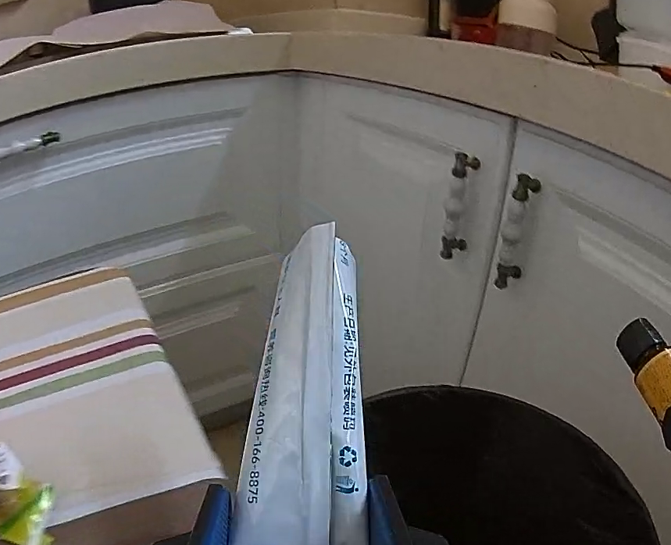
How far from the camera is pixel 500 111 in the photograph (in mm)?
405

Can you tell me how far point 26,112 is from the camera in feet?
1.62

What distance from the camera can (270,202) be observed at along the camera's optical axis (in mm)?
784

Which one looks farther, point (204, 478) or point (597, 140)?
point (597, 140)

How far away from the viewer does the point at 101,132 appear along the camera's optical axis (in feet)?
1.90

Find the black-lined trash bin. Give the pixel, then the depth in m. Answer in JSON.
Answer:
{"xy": [587, 479], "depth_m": 0.301}

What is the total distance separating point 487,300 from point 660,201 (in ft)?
0.76

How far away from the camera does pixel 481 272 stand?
0.50 meters

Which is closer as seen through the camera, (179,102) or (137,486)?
(137,486)

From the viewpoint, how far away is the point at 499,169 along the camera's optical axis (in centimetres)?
44.9

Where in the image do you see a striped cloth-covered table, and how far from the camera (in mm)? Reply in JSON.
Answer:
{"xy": [103, 354], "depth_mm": 267}

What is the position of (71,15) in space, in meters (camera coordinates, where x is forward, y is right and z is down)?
(0.890, -0.584, -0.649)

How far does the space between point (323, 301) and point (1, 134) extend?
1.931 ft

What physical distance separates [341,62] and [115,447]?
1.753ft

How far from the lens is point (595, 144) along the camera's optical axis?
0.33 metres

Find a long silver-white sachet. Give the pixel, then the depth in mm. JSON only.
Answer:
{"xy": [302, 417], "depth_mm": 113}

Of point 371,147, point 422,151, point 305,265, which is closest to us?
point 305,265

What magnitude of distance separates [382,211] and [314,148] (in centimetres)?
17.6

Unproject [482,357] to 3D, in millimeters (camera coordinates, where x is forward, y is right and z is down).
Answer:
(532, 171, 93)

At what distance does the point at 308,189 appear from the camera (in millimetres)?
771

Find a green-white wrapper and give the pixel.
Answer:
(8, 497)
